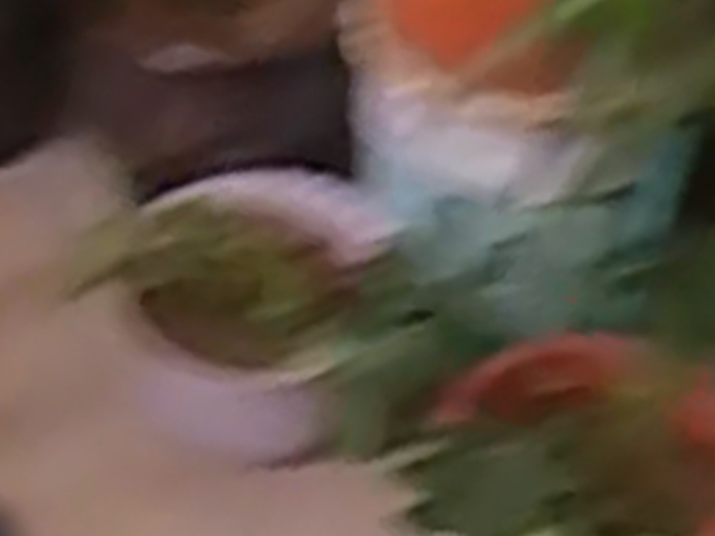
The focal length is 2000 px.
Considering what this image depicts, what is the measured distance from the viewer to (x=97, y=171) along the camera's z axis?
194.2 cm

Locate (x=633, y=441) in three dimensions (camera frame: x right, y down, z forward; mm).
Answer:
(223, 140, 1637)

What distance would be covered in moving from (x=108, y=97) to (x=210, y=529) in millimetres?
442

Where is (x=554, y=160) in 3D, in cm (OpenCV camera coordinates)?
(13.7, -7.5, 141.1)

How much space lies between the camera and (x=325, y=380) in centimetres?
167.6

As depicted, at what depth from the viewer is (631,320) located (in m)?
1.650

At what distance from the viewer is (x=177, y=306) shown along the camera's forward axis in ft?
5.614

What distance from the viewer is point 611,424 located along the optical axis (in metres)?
1.640

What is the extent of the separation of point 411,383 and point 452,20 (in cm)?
32.0

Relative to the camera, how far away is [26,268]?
196.6cm

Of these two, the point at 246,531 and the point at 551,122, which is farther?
the point at 246,531

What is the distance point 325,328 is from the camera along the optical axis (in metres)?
1.757

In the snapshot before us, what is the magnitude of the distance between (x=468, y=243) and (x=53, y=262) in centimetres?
52.9

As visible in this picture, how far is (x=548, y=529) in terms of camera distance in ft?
4.750

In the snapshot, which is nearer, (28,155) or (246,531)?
(246,531)

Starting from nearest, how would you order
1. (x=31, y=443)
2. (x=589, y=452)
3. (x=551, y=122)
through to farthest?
(x=551, y=122)
(x=589, y=452)
(x=31, y=443)

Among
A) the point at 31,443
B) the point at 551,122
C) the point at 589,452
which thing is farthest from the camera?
the point at 31,443

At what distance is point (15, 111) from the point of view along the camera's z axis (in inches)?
73.74

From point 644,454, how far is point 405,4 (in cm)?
43.5

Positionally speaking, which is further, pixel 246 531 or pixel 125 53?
pixel 125 53

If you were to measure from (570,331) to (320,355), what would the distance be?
0.691 ft

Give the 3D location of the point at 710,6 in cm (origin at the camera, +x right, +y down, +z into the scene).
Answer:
(26.1, -19.3, 149.7)

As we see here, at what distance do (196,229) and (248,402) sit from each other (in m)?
0.174
